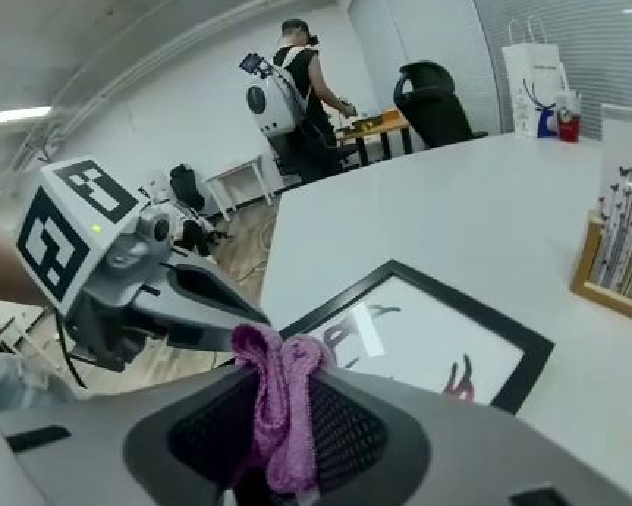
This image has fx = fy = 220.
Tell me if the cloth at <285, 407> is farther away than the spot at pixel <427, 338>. no
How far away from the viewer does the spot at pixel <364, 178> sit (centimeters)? roughly 52.1 cm
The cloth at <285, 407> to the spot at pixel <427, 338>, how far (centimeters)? roughly 10.8 cm
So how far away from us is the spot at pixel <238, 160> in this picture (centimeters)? roughly 319.1 cm
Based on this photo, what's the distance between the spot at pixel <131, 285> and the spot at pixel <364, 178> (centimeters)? roughly 51.3 cm
